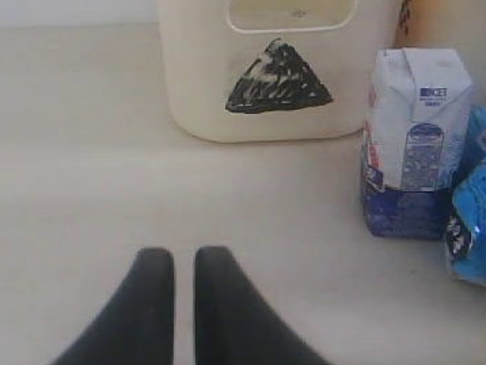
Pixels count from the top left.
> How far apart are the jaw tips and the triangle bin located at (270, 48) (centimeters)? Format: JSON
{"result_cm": 33.2}
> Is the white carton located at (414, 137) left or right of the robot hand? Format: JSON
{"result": "right"}
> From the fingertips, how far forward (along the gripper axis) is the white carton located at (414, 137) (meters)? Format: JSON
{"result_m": 0.221}
